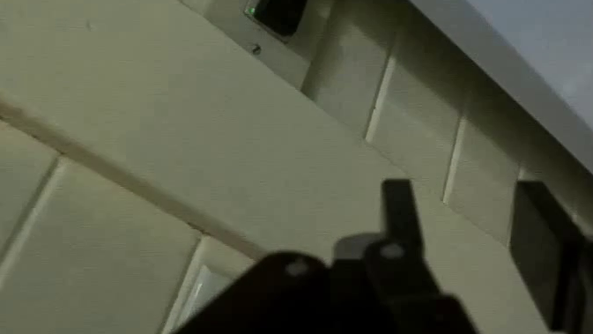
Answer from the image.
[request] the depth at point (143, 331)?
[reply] 32.1 cm.
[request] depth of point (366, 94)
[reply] 44.6 cm.
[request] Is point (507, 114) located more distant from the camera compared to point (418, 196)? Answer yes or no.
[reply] Yes.
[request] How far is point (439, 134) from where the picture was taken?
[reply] 48.7 cm.
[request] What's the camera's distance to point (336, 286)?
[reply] 12.3 cm.
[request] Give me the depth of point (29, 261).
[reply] 29.5 cm.
